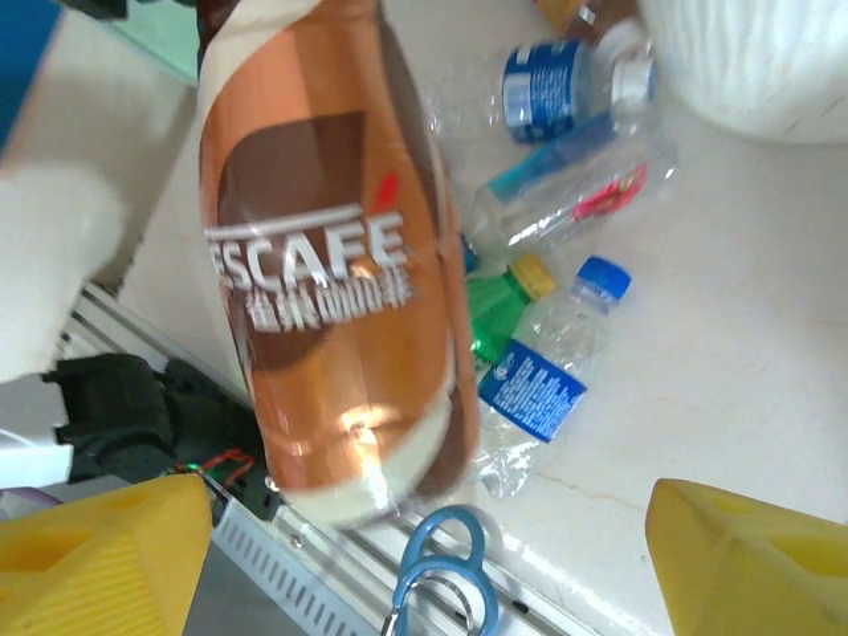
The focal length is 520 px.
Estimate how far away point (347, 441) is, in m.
0.109
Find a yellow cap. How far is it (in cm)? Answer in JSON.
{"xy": [528, 270], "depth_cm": 32.6}
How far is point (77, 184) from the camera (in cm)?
59.5
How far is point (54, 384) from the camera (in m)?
0.348
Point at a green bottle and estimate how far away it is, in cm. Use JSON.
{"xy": [498, 298], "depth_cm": 33.0}
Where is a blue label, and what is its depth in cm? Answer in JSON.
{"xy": [528, 390], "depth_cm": 29.7}
